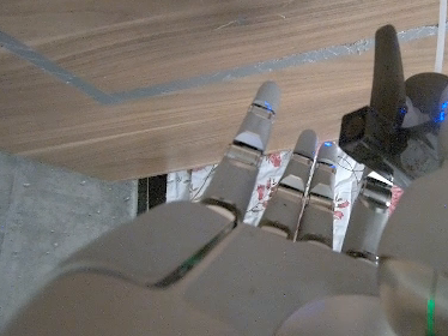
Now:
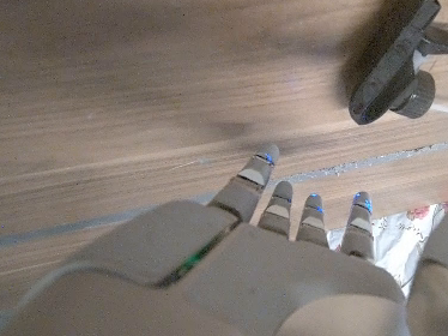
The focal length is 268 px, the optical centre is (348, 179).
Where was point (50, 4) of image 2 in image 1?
out of view
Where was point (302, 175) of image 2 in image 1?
[326, 51]
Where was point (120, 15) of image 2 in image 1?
out of view
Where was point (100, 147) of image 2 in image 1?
out of view
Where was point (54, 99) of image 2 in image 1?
out of view
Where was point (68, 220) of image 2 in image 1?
[149, 81]
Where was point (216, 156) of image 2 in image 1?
[250, 16]
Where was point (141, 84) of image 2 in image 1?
out of view
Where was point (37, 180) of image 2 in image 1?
[125, 31]
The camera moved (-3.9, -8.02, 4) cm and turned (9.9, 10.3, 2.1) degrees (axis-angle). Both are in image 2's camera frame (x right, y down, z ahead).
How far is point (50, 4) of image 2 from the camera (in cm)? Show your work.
In image 1: out of view, so can't triangulate
Depth ≈ 10.7 cm
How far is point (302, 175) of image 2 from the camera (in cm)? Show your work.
In image 1: (326, 51)
Lens distortion: small, but non-square pixels can throw off triangulation
Depth ≈ 29.4 cm
